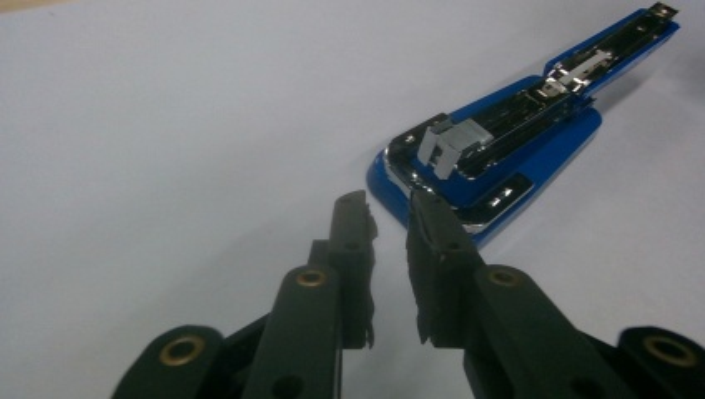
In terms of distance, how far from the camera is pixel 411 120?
18.7cm

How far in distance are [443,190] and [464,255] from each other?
0.219ft

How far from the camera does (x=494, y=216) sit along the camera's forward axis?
0.452 feet

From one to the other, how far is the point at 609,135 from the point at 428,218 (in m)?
0.172

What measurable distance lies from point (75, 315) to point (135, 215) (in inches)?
1.52

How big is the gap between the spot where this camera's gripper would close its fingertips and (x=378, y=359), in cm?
4.5

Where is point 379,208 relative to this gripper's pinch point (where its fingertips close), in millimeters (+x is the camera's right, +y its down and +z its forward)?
(2, -4, 39)

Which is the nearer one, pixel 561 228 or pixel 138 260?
pixel 138 260

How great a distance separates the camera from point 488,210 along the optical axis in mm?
139

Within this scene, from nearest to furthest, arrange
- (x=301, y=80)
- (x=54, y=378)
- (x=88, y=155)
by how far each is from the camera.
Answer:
1. (x=54, y=378)
2. (x=88, y=155)
3. (x=301, y=80)

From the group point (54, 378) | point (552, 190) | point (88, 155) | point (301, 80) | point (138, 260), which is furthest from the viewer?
point (301, 80)

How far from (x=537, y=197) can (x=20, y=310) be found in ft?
0.656

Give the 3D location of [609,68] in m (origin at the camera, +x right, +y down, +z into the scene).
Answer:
(0.131, -0.067, 0.182)

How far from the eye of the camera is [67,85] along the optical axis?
0.171 metres

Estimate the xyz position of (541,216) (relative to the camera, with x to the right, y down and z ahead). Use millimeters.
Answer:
(84, 8, 160)

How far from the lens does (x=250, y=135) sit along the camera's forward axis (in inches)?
6.57

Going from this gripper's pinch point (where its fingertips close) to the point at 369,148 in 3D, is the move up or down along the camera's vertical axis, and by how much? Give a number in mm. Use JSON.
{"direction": "up", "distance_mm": 32}

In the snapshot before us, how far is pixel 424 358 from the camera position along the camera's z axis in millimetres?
119

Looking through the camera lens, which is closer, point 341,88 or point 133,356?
point 133,356

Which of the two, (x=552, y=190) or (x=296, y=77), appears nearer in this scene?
(x=552, y=190)

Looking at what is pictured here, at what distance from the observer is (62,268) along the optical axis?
4.82 inches

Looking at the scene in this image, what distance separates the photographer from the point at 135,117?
0.165 metres

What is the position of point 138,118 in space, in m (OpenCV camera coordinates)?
(-0.098, -0.037, 0.165)

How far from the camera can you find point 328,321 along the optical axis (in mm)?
60

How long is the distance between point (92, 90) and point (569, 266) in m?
0.229

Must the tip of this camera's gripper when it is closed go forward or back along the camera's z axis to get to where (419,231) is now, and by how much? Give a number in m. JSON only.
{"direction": "back", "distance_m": 0.025}

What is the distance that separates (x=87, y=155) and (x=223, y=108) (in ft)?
0.198
